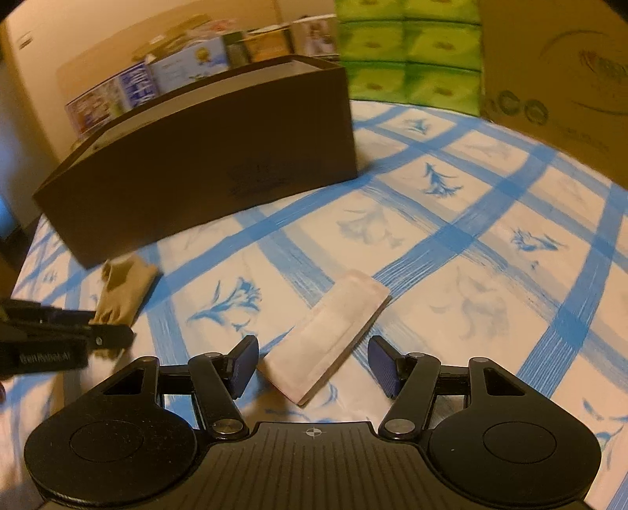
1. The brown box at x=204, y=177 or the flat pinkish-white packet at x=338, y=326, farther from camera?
The brown box, by depth.
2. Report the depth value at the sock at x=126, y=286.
It's about 0.216 meters away.
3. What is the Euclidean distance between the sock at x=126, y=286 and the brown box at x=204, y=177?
~0.122 meters
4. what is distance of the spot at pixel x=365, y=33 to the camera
The depth is 0.388 meters.
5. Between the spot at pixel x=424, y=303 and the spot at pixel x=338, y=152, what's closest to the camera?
The spot at pixel x=424, y=303 is in front.
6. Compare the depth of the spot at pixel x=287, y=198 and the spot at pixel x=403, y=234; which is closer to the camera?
The spot at pixel x=403, y=234 is closer.
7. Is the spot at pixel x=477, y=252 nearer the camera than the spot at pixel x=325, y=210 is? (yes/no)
Yes.
